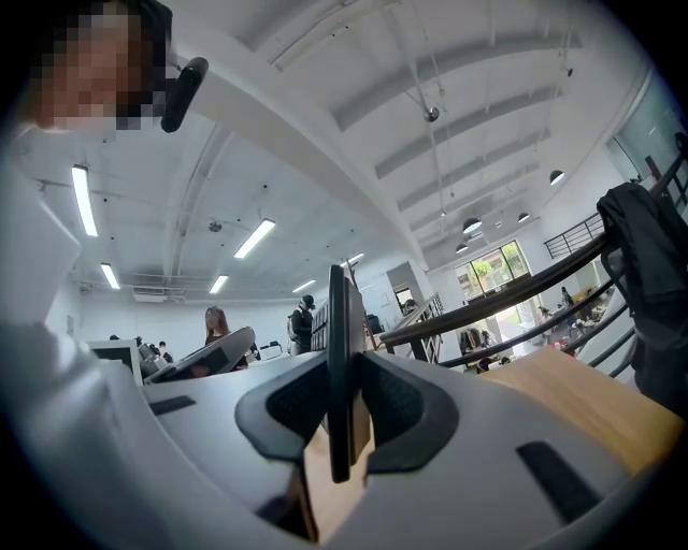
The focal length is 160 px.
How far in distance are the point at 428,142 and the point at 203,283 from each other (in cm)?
778.3

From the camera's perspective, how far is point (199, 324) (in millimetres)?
4165

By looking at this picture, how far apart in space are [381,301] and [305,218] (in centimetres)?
415.0

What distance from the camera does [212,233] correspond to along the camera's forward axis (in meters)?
3.209

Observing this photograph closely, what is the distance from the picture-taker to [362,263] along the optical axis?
6.721 meters

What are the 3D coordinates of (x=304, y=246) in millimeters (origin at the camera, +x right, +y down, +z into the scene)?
(-1449, -963, 5525)

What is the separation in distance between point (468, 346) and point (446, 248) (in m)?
4.791

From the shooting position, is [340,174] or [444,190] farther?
[444,190]

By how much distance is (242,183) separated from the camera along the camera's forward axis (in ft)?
7.992

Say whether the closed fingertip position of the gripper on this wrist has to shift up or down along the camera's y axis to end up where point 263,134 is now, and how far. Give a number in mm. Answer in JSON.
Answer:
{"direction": "up", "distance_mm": 819}

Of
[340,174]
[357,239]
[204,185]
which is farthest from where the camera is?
[357,239]

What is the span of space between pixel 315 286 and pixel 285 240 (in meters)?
3.510

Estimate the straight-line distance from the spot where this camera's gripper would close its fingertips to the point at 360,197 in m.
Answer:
1.569

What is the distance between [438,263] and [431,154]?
5267 mm

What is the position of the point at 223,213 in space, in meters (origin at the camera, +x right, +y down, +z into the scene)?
(-2.623, -1.298, 2.850)

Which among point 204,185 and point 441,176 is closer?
point 204,185

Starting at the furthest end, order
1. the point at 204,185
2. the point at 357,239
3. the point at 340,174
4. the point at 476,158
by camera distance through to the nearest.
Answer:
the point at 357,239 → the point at 476,158 → the point at 204,185 → the point at 340,174

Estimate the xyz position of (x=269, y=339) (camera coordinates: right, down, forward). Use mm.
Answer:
(-3092, 2659, 5903)

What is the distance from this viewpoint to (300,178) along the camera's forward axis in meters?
2.886

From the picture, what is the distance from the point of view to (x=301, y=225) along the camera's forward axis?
4.330m

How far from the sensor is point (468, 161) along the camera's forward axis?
132.65 inches

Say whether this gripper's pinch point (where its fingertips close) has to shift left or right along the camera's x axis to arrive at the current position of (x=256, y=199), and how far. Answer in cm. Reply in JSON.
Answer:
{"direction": "left", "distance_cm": 184.7}

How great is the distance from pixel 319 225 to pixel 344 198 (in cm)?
339.4

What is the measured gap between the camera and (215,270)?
465.4 cm

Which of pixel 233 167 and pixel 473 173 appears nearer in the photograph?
pixel 233 167

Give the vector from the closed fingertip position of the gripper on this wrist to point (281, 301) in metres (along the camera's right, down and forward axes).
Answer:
(-2.915, 1.176, 6.829)

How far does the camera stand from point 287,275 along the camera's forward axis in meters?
7.356
